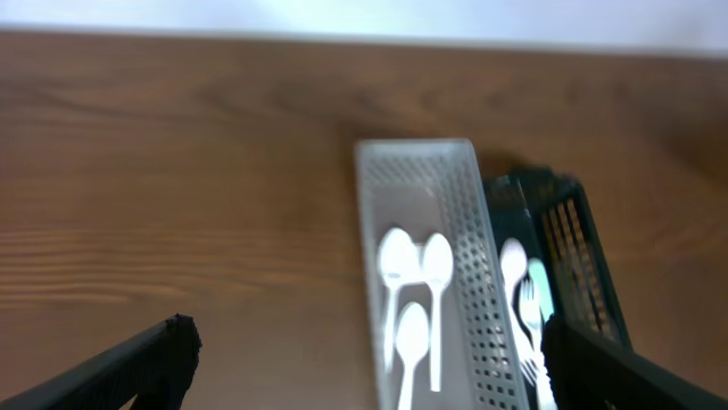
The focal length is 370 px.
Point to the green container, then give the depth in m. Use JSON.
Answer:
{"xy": [575, 246], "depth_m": 0.417}

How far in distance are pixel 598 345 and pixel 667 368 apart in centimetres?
51.8

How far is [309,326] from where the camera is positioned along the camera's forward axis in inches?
15.69

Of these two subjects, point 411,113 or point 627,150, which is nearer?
point 411,113

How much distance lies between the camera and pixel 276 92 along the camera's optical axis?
0.489m

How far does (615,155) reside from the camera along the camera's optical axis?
1.784ft

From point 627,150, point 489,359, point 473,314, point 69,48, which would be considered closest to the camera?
point 489,359

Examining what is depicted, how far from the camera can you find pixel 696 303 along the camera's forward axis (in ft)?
1.578

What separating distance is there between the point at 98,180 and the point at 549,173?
509 mm

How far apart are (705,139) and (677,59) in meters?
0.157

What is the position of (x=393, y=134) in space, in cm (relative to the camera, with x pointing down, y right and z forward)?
(-9.5, 3.4, 49.5)

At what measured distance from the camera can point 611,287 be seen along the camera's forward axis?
14.79 inches

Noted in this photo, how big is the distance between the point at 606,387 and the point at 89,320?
0.449 meters

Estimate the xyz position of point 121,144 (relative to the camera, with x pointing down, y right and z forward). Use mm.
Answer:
(-73, -292, 434)

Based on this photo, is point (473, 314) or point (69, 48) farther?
point (69, 48)

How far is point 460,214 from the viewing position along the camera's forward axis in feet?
1.377

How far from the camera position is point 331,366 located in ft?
1.275

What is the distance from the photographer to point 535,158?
1.701 feet

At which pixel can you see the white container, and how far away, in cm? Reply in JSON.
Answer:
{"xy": [469, 262], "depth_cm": 40.3}
